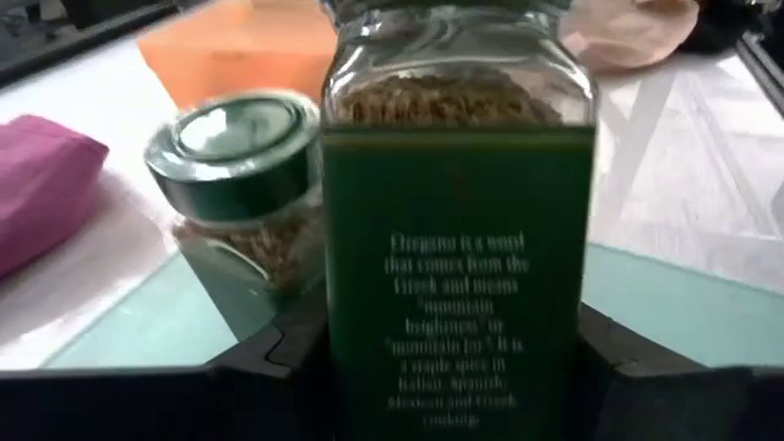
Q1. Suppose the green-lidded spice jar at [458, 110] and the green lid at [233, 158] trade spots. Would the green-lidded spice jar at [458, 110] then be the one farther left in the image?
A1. Yes.

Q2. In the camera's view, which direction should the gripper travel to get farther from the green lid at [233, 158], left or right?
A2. Right.

